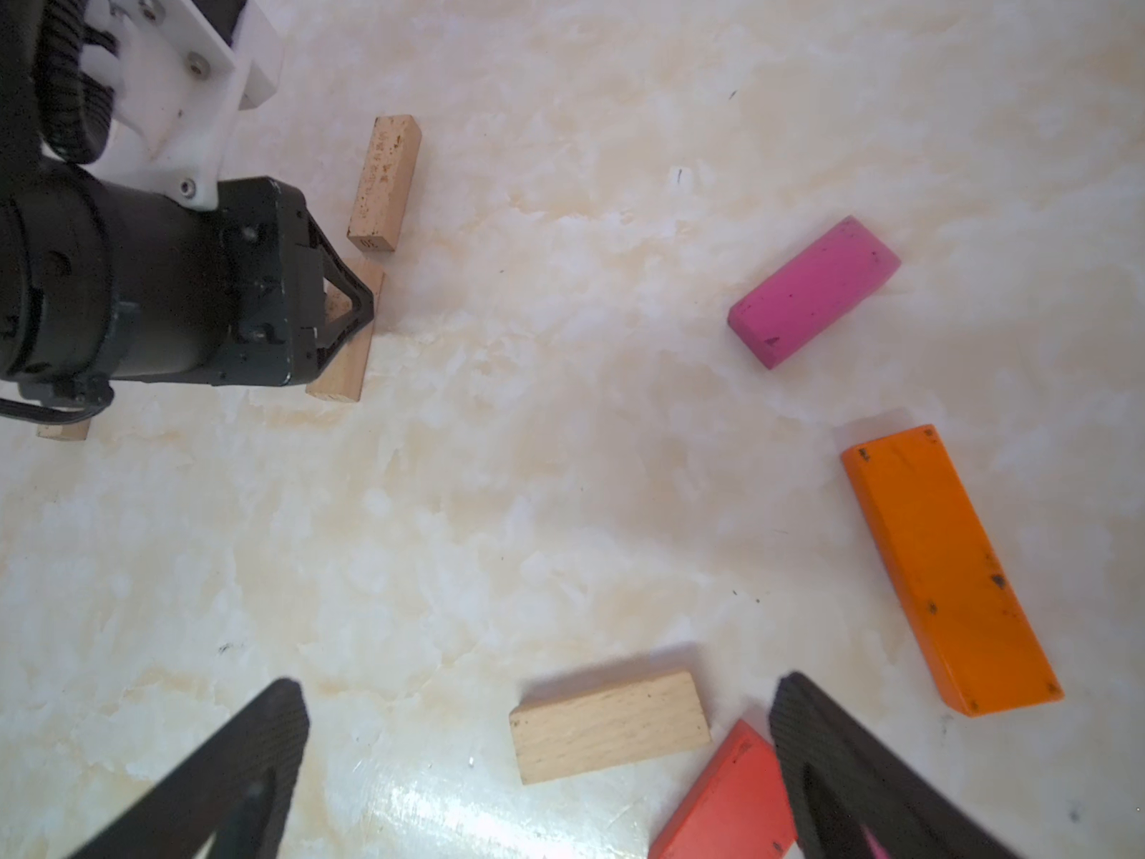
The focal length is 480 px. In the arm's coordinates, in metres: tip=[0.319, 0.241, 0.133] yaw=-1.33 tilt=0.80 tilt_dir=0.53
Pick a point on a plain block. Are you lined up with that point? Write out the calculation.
Plain block: pixel (612, 724)
Going straight down, the gripper lands at: (611, 643)
Error right in the image ~ 0.001 m
Error up in the image ~ -0.026 m
Image right, in the arm's axes = (cos(yaw), sin(yaw)) = (cos(-1.33), sin(-1.33)) = (0.238, -0.971)
Image up, in the arm's axes = (-sin(yaw), cos(yaw)) = (0.971, 0.238)
Move = error right * image right + error up * image up = 0.001 * (0.238, -0.971) + (-0.026) * (0.971, 0.238) = (-0.025, -0.007) m
Goal = tip + move = (0.319, 0.241) + (-0.025, -0.007) = (0.294, 0.234) m
Distance to move = sqrt((-0.025)**2 + (-0.007)**2) = 0.026 m
Lined up (within 0.02 m)? 0.026 >= 0.02, so no
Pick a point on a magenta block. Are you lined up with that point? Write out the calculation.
Magenta block: pixel (816, 291)
Going straight down, the gripper lands at: (611, 643)
Error right in the image ~ 0.092 m
Error up in the image ~ 0.131 m
Image right, in the arm's axes = (cos(yaw), sin(yaw)) = (cos(-1.33), sin(-1.33)) = (0.238, -0.971)
Image up, in the arm's axes = (-sin(yaw), cos(yaw)) = (0.971, 0.238)
Move = error right * image right + error up * image up = 0.092 * (0.238, -0.971) + 0.131 * (0.971, 0.238) = (0.149, -0.058) m
Goal = tip + move = (0.319, 0.241) + (0.149, -0.058) = (0.468, 0.183) m
Distance to move = sqrt(0.149**2 + (-0.058)**2) = 0.160 m
Lined up (within 0.02 m)? 0.160 >= 0.02, so no
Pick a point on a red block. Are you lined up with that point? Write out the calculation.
Red block: pixel (730, 796)
Going straight down, the gripper lands at: (611, 643)
Error right in the image ~ 0.041 m
Error up in the image ~ -0.045 m
Image right, in the arm's axes = (cos(yaw), sin(yaw)) = (cos(-1.33), sin(-1.33)) = (0.238, -0.971)
Image up, in the arm's axes = (-sin(yaw), cos(yaw)) = (0.971, 0.238)
Move = error right * image right + error up * image up = 0.041 * (0.238, -0.971) + (-0.045) * (0.971, 0.238) = (-0.034, -0.051) m
Goal = tip + move = (0.319, 0.241) + (-0.034, -0.051) = (0.285, 0.190) m
Distance to move = sqrt((-0.034)**2 + (-0.051)**2) = 0.061 m
Lined up (within 0.02 m)? 0.061 >= 0.02, so no
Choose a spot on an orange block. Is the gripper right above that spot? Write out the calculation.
Orange block: pixel (948, 567)
Going straight down, the gripper lands at: (611, 643)
Error right in the image ~ 0.120 m
Error up in the image ~ 0.028 m
Image right, in the arm's axes = (cos(yaw), sin(yaw)) = (cos(-1.33), sin(-1.33)) = (0.238, -0.971)
Image up, in the arm's axes = (-sin(yaw), cos(yaw)) = (0.971, 0.238)
Move = error right * image right + error up * image up = 0.120 * (0.238, -0.971) + 0.028 * (0.971, 0.238) = (0.056, -0.110) m
Goal = tip + move = (0.319, 0.241) + (0.056, -0.110) = (0.375, 0.131) m
Distance to move = sqrt(0.056**2 + (-0.110)**2) = 0.123 m
Lined up (within 0.02 m)? 0.123 >= 0.02, so no
